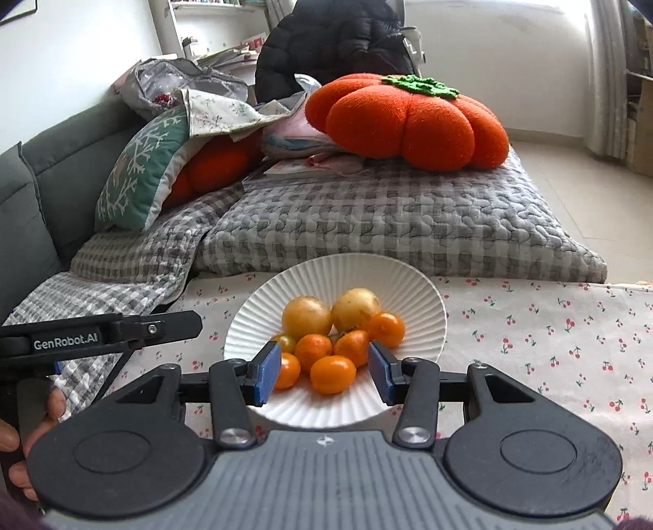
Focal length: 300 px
Tell me how far into the scene the spot at 446,269 sits, measured from the camera. Round it. Tell me briefly. Answer: 34 centimeters, roughly.
I'd like the distance from the camera to the spot at 430,177. Round it. Tell me briefly. Answer: Maybe 42 centimeters.
i need the depth for the spot at 270,60
Round it. Tell me briefly. Answer: Its depth is about 94 centimeters.
How much is the distance from the spot at 473,64 to the spot at 446,269? Round it. Tell me briefly. Answer: About 201 centimeters, straight-line.
Give me the range from the camera to the spot at 487,67. Round it. Tell me briefly. Answer: Somewhere near 145 centimeters.
Guess how far the spot at 473,64 is from the lens. Round it. Tell me briefly. Answer: It's roughly 148 centimeters from the lens.
Depth-wise, the spot at 250,54 or the spot at 263,38: which comes first? Tell me briefly. Answer: The spot at 250,54 is closer.
